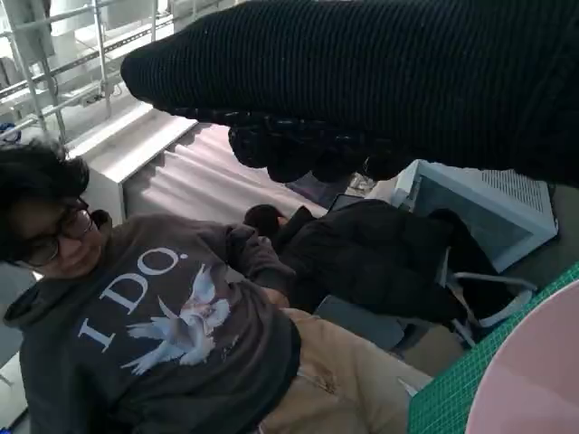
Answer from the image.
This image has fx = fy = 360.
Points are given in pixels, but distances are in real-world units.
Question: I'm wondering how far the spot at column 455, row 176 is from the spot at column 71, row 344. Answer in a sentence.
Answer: The estimated distance from the spot at column 455, row 176 to the spot at column 71, row 344 is 1.543 metres.

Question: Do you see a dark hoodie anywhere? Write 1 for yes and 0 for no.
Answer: 1

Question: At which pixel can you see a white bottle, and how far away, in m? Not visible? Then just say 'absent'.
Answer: absent

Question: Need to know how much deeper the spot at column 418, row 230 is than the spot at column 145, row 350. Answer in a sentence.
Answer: The spot at column 418, row 230 is farther from the camera than the spot at column 145, row 350 by 0.685 metres.

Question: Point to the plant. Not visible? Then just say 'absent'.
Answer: absent

